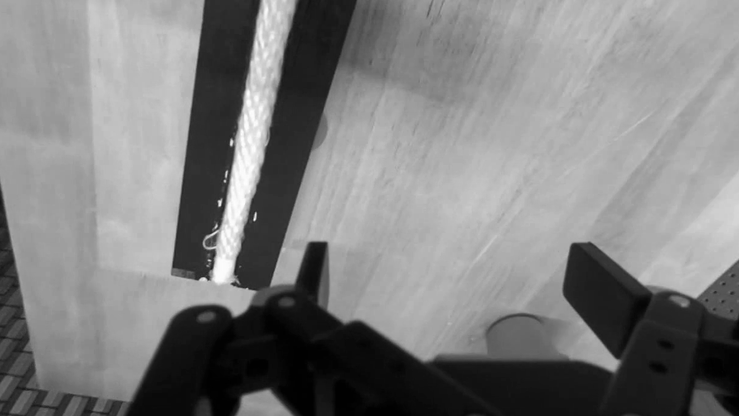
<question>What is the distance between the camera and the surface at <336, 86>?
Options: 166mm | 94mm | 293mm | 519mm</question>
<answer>293mm</answer>
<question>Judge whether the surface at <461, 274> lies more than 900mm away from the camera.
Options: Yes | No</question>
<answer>No</answer>
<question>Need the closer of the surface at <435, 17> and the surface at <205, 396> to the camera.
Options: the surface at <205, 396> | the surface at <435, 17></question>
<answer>the surface at <205, 396></answer>
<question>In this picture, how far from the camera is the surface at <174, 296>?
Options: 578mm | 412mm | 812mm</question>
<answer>412mm</answer>
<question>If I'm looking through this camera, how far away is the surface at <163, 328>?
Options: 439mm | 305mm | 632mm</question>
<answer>439mm</answer>
